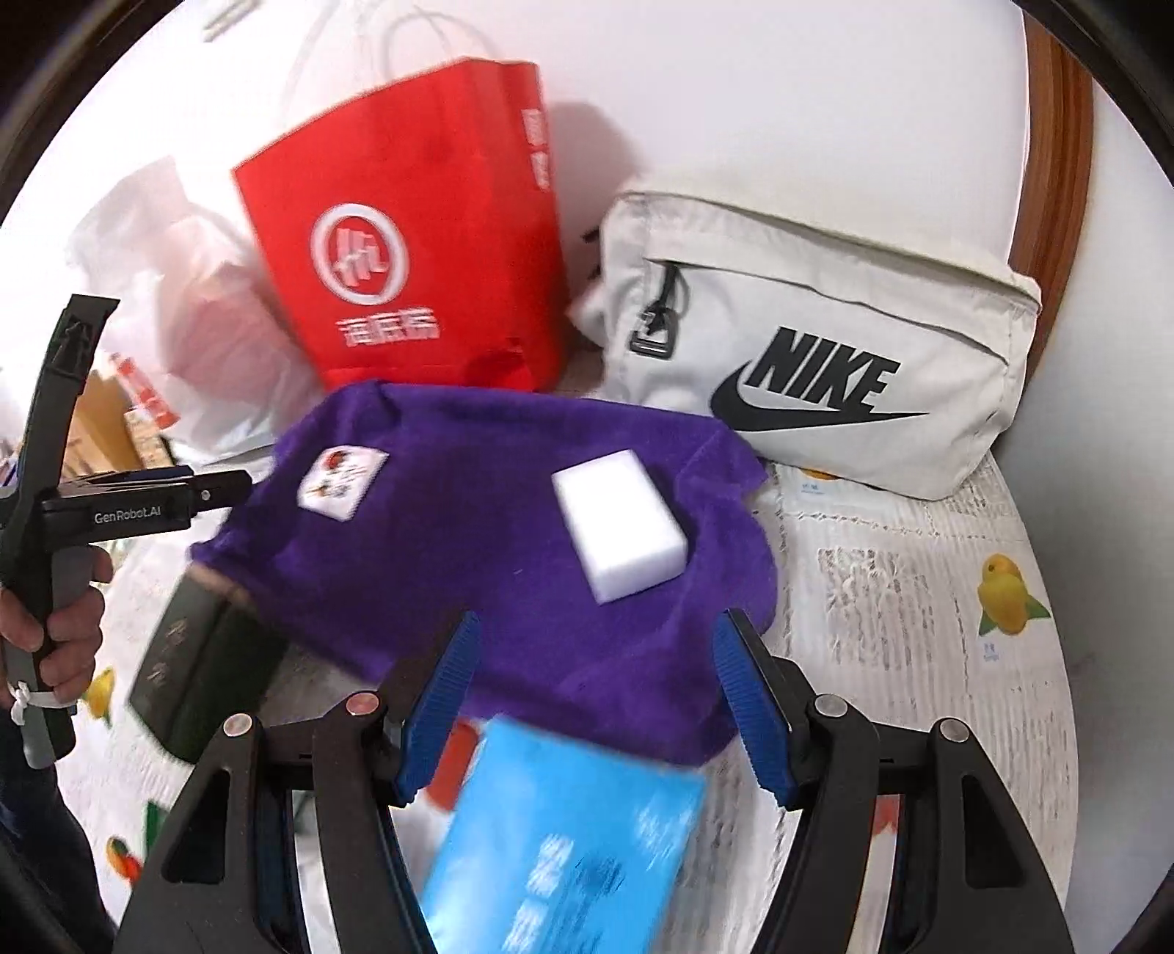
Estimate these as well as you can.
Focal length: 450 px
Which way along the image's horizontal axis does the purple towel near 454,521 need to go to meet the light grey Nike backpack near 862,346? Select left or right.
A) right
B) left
A) right
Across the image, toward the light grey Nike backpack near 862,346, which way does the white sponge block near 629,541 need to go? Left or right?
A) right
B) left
A) right
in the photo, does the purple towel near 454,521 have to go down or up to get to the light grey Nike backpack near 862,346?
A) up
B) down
A) up
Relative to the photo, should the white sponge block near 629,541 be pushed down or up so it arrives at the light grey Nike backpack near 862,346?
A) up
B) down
A) up
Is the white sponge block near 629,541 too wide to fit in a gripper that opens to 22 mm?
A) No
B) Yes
B) Yes
